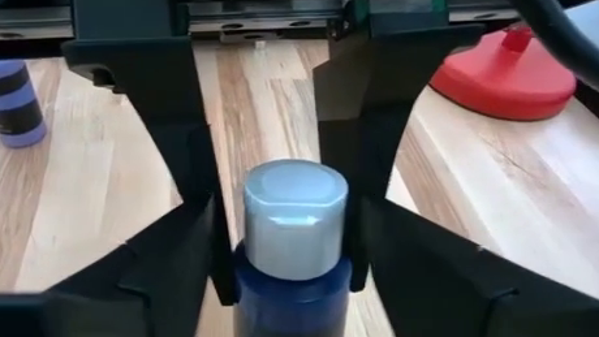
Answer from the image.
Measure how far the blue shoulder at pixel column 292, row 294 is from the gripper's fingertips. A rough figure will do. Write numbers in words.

two centimetres

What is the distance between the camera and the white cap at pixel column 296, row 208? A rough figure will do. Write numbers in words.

ten centimetres

